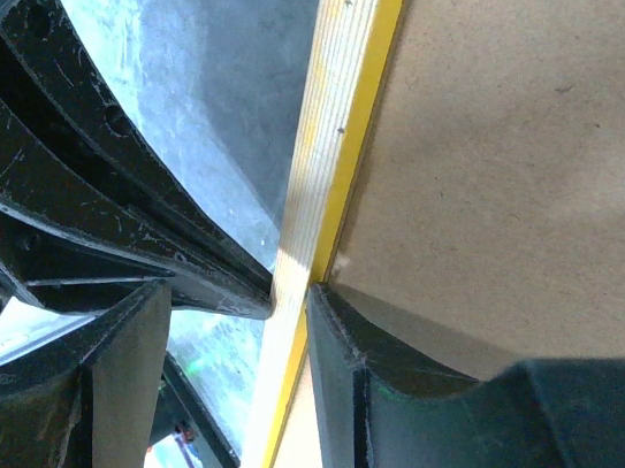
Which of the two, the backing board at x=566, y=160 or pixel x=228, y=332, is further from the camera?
Pixel x=228, y=332, I'd say.
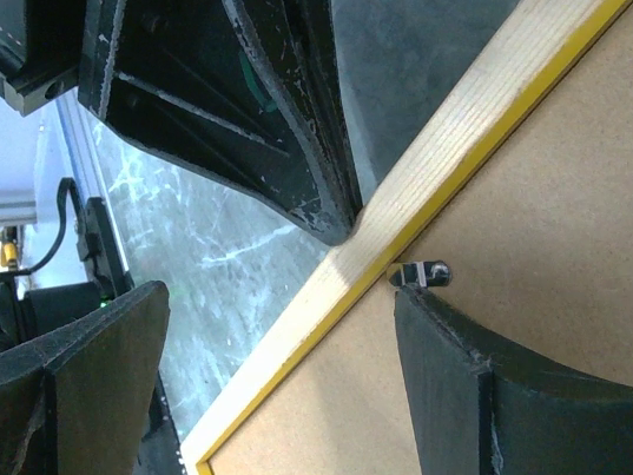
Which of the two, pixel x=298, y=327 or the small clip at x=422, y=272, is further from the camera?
Pixel x=298, y=327, I'd say.
